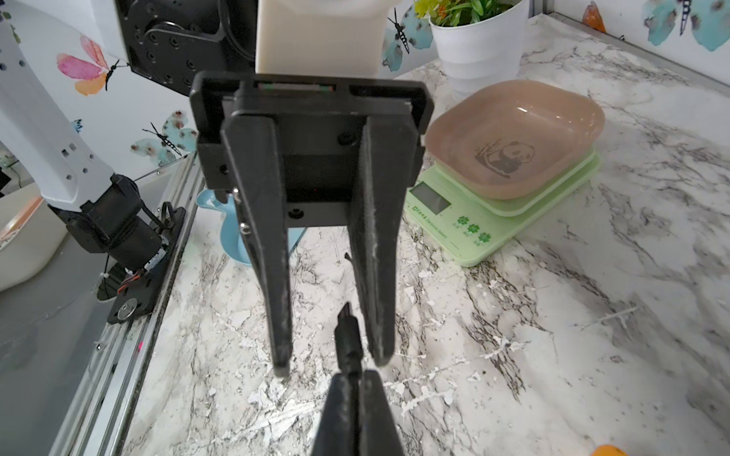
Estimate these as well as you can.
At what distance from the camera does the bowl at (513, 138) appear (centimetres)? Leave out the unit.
36.7
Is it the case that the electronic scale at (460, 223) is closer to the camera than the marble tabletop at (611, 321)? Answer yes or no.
no
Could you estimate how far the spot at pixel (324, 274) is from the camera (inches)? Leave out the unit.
15.2
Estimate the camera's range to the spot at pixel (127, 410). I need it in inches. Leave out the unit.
14.0
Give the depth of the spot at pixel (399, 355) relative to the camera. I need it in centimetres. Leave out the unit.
30.2
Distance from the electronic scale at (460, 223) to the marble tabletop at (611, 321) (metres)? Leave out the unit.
0.138
